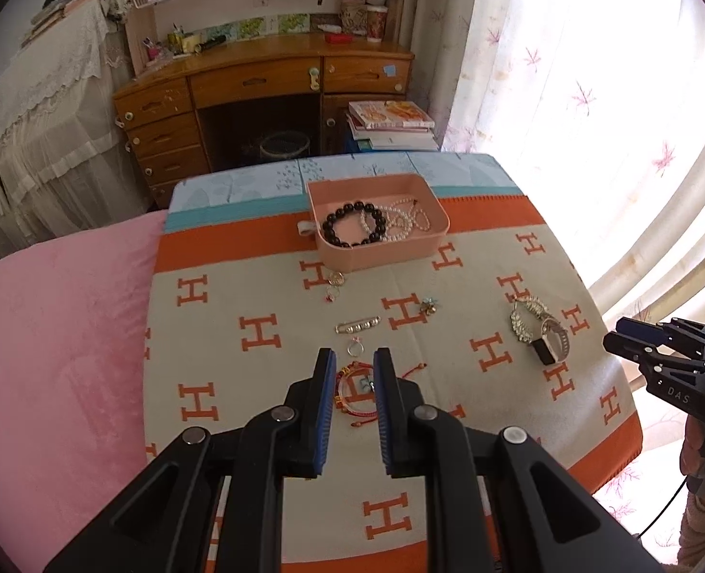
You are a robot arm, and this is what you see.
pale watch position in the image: (553, 341)
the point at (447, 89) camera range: 788 mm
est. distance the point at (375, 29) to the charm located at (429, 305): 1218 mm
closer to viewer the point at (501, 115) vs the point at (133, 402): The point at (133, 402)
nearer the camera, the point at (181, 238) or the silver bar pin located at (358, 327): The silver bar pin located at (358, 327)
